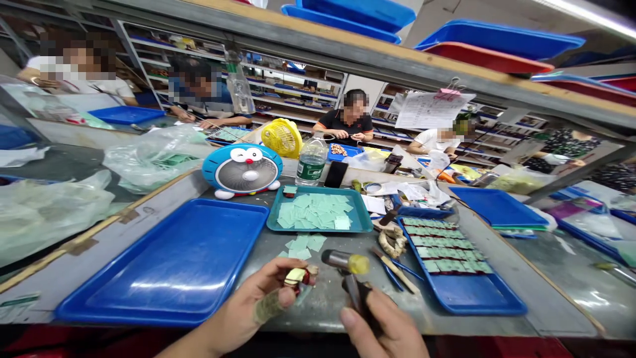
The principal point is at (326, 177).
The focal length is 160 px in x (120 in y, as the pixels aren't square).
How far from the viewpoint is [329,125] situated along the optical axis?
1.310 metres

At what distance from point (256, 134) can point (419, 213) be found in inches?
38.88

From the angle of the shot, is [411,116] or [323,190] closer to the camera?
[411,116]

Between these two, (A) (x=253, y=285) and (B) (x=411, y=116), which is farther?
(B) (x=411, y=116)

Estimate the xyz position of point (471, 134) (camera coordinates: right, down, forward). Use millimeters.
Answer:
(2287, -896, 2483)

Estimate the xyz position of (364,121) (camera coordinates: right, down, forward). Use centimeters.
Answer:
(31.5, -61.2, 129.2)

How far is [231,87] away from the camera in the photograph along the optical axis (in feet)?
1.687

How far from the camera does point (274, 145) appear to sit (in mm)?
744

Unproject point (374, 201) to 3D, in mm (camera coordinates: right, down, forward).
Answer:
(211, 140, 683)

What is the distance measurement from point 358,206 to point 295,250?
30.3 cm

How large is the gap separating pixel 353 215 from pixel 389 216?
0.131 metres

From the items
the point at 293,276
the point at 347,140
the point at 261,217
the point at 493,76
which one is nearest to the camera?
the point at 293,276

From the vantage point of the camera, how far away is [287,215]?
52.8cm

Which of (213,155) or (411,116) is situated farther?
(213,155)

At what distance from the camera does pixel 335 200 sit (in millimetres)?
634

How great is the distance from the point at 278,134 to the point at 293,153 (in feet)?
0.471

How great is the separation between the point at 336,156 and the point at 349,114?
471 millimetres

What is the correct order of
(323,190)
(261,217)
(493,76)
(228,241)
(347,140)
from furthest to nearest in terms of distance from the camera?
1. (347,140)
2. (323,190)
3. (261,217)
4. (228,241)
5. (493,76)

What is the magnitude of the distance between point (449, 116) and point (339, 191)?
0.485m

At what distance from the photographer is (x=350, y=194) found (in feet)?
2.276

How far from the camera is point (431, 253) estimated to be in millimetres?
481

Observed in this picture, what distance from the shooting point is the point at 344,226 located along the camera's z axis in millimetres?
530

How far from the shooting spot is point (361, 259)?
0.181 metres
